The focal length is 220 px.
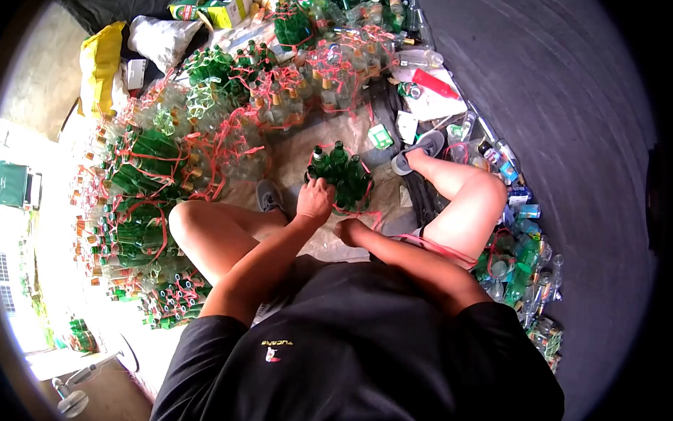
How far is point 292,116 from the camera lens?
2.830 feet

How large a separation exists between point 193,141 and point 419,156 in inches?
35.37

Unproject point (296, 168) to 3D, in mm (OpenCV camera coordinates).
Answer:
(-166, -175, 903)

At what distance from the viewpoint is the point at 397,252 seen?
1.474 feet

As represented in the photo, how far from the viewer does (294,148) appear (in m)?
0.92

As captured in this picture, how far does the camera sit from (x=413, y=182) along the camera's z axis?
90.3 cm

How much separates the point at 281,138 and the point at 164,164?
1.712ft

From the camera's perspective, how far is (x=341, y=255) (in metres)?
0.88

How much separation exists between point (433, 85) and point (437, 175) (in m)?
0.57

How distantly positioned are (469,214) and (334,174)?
0.46 m

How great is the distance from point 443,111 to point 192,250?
1122 millimetres

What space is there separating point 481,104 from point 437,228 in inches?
32.42

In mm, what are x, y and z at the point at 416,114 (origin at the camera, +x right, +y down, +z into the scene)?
(377, -445, 919)

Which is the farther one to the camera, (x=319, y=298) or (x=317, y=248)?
(x=317, y=248)

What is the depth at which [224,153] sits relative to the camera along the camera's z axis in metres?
0.69

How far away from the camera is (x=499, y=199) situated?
41.5cm

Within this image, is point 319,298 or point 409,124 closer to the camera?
point 319,298

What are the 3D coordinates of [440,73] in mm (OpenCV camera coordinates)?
(548, -696, 886)

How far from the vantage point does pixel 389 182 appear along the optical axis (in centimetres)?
90.6

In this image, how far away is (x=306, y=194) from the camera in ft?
1.82
